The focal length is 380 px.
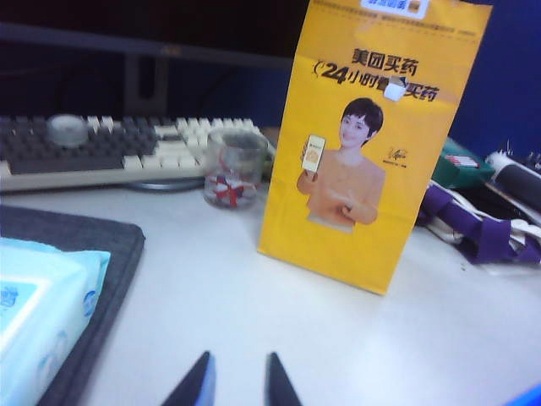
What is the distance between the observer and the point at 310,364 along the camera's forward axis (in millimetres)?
315

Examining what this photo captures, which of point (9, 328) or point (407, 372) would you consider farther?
point (407, 372)

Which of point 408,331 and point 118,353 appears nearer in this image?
point 118,353

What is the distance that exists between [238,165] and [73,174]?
19.7cm

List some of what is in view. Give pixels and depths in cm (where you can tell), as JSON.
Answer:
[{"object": "bag", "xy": [363, 152], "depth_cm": 36.2}, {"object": "clear glass cup", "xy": [233, 167]}]

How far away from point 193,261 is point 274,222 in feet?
0.313

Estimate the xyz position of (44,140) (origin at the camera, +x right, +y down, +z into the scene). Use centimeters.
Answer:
(-29.3, -7.9, 48.5)

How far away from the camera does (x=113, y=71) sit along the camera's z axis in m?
0.588

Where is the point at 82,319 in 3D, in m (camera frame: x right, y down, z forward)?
(-0.131, 0.077, 0.258)

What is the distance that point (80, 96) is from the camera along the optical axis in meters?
0.586

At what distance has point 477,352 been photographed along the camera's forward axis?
1.191ft

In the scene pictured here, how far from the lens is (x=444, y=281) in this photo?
1.508 ft

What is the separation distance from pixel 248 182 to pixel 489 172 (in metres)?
0.368

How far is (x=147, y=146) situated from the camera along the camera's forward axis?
53.6 centimetres

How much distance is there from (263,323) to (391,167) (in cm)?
18.6

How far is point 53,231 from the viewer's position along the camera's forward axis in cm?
36.6

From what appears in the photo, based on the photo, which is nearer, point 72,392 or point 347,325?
point 72,392

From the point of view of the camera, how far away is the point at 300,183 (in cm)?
39.4
